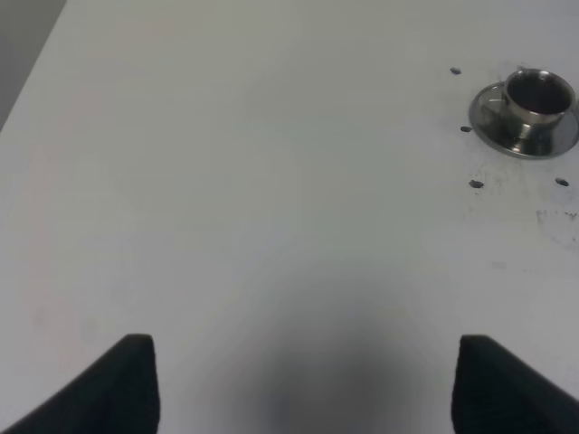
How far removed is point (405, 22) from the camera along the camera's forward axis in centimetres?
58.1

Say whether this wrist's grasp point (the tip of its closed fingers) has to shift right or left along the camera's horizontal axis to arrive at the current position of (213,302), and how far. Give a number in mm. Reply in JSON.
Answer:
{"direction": "left", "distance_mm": 62}

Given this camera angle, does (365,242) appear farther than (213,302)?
Yes

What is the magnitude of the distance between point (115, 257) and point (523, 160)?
34.8 centimetres

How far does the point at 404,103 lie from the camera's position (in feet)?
1.688

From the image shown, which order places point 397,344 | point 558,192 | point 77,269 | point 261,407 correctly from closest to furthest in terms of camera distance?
1. point 261,407
2. point 397,344
3. point 77,269
4. point 558,192

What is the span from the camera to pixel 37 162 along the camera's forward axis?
46.9 centimetres

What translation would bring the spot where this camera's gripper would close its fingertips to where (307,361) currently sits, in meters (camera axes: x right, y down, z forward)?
(0.005, 0.066, 0.251)

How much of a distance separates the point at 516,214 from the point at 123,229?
1.027 feet

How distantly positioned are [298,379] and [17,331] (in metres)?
0.198

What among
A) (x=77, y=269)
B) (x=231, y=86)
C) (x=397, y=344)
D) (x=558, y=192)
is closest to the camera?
(x=397, y=344)

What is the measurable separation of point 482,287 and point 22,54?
1.568ft

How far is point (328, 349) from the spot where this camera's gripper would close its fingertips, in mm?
264

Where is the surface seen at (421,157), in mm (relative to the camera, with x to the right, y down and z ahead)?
(110, -55, 478)

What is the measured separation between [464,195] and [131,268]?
27.2 cm

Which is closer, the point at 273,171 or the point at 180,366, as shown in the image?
the point at 180,366

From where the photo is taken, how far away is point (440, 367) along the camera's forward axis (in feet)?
1.227

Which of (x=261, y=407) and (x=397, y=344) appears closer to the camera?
(x=261, y=407)

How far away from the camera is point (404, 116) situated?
0.505 m

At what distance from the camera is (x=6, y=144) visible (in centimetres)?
48.1

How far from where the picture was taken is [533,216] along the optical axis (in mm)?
444

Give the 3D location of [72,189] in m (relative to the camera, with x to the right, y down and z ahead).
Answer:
(-0.182, -0.025, 0.453)

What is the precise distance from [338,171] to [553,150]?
0.606ft

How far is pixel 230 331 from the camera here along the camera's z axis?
0.386m

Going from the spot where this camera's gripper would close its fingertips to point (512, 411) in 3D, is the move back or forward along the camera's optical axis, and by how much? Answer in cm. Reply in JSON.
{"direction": "back", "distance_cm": 2.8}

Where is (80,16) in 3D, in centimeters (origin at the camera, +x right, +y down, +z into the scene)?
(-22.3, -21.3, 57.9)

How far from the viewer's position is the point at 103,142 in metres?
0.482
